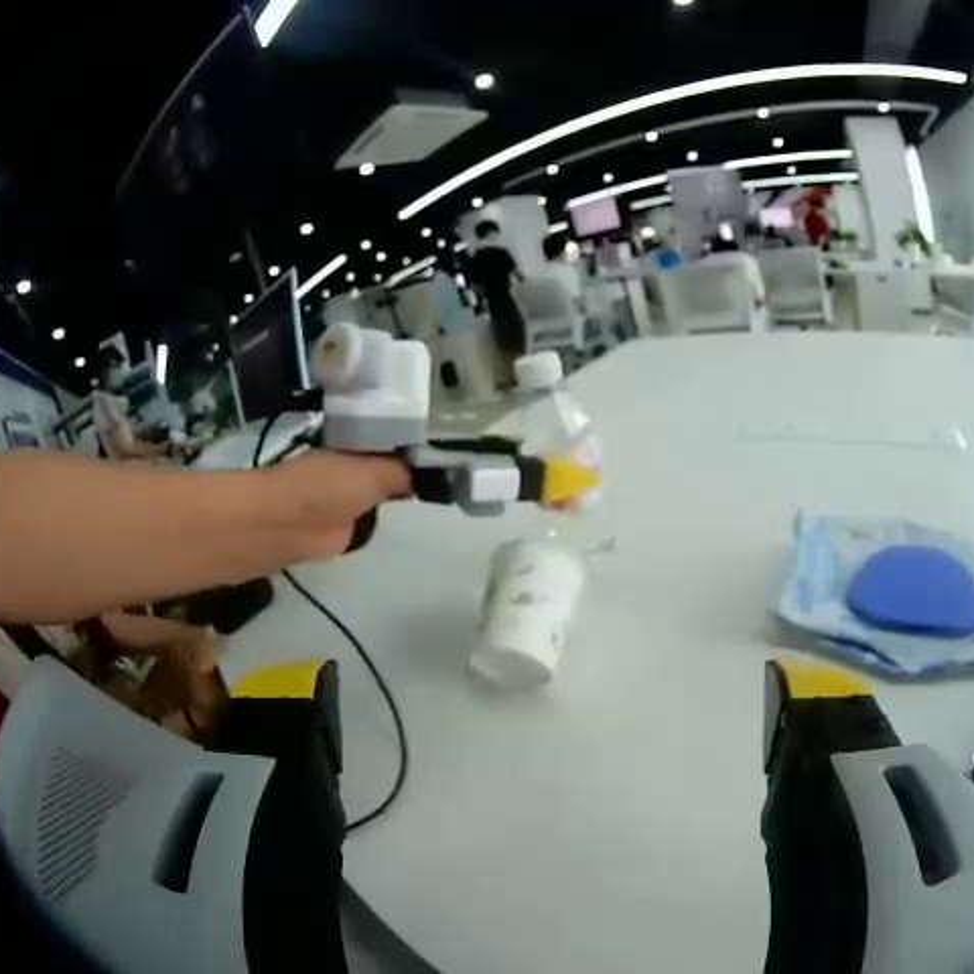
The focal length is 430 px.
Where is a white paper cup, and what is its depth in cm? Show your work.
Pixel: (534, 579)
Endpoints: (483, 605), (568, 626)
Apparent size = √((568 - 483)² + (626 - 605)²) = 88 px
Actual size ≈ 5.5 cm
Distance = focal length × actual size / apparent size = 430 × 5.5 / 88 = 26.9 cm
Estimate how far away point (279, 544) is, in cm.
21.7
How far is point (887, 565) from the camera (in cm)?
22.7
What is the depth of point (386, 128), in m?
2.15
